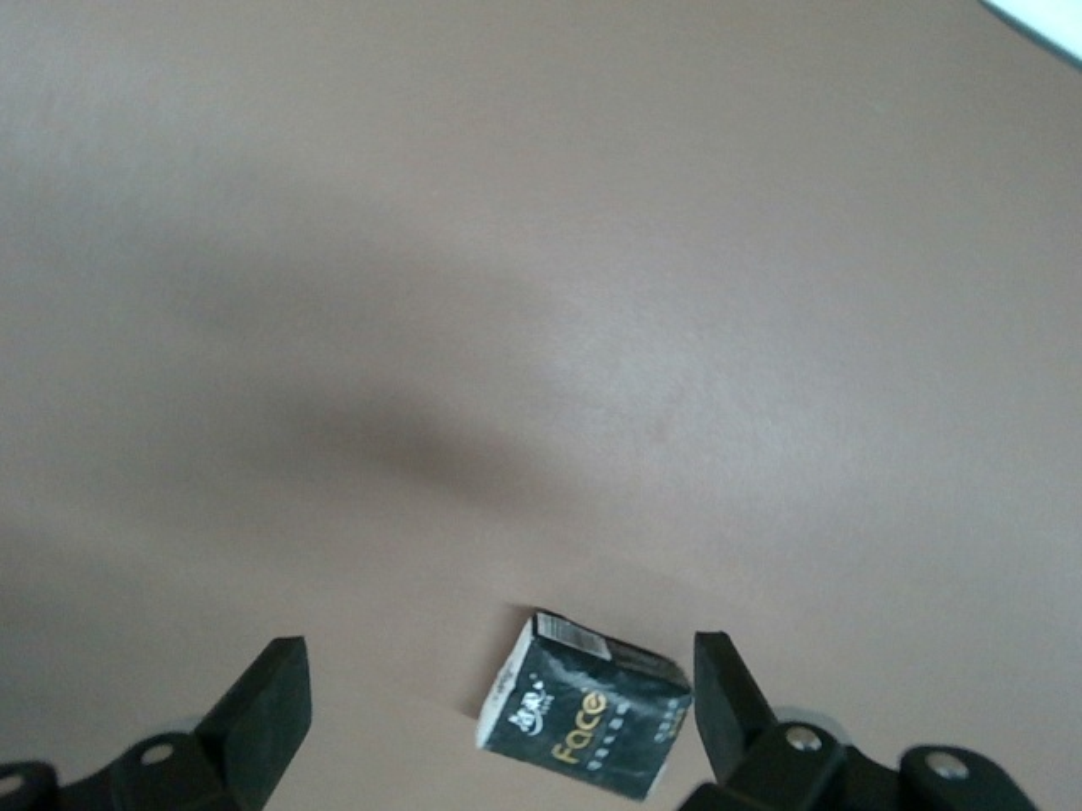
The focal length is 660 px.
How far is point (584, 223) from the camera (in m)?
0.26
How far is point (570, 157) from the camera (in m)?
0.26
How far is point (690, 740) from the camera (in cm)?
28.7
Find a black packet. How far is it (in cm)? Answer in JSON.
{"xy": [584, 705], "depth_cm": 25.0}
